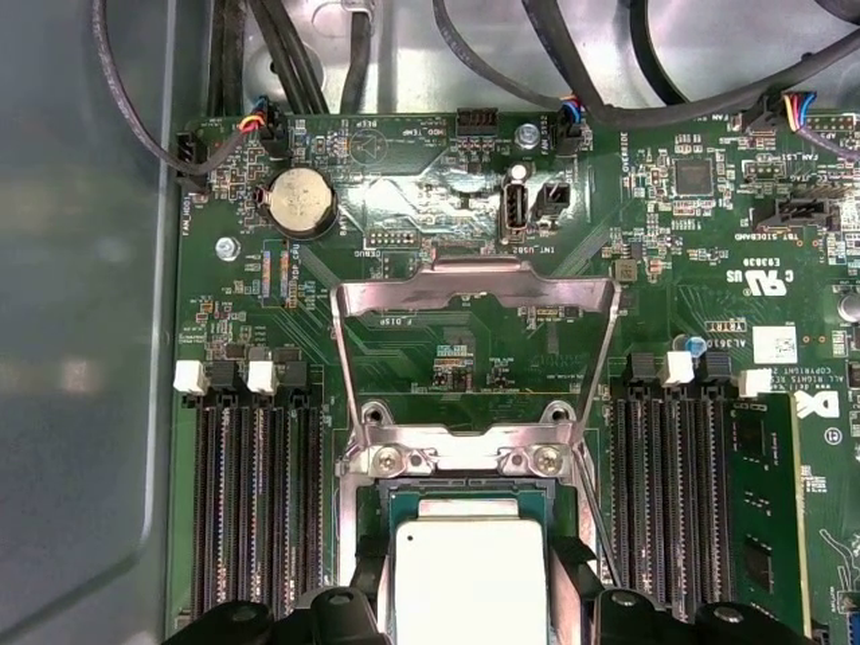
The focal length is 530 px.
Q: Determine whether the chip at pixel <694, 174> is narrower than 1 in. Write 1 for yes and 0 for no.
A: 1
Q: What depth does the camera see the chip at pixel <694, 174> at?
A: Seen from the camera, the chip at pixel <694, 174> lies at a depth of 165 mm.
